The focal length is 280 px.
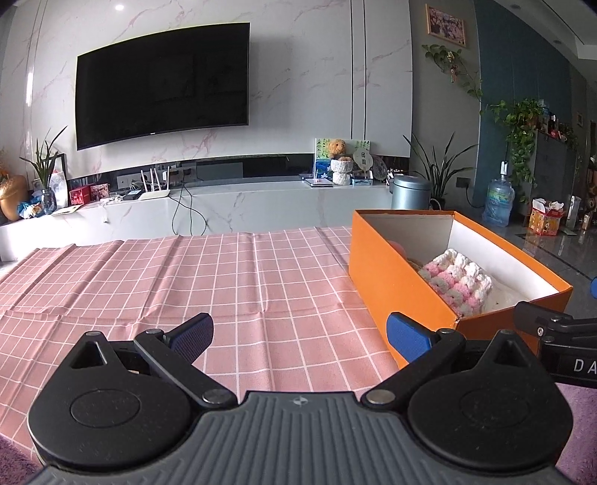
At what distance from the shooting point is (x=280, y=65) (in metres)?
1.493

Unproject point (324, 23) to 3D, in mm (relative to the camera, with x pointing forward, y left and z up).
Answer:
(1402, -168, 1517)

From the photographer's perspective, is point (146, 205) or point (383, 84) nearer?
point (146, 205)

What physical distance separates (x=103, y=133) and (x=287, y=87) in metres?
1.231

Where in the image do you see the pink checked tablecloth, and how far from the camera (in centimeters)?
(186, 283), 45.2 centimeters

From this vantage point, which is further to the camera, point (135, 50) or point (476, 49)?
point (476, 49)

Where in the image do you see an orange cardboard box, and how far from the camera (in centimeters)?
[391, 269], 30.6 centimeters

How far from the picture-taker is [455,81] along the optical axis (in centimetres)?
170.1

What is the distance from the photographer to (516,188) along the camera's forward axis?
201.7cm

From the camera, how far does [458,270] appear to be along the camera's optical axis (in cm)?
27.7

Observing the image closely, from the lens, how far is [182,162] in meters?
1.641

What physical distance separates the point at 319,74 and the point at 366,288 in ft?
5.494

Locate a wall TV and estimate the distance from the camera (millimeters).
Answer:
[161, 82], 1302 millimeters

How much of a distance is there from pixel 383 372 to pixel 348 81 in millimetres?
1849

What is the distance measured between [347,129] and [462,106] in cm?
109.9

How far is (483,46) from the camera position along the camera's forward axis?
1562 millimetres

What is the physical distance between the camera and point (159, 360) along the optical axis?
0.075 m

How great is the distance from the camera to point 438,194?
6.006ft

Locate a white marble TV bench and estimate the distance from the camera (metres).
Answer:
(224,205), 1.559 metres

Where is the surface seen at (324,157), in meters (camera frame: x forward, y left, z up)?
(1.776, -0.166, 0.609)

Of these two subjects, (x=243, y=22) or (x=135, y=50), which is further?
(x=243, y=22)
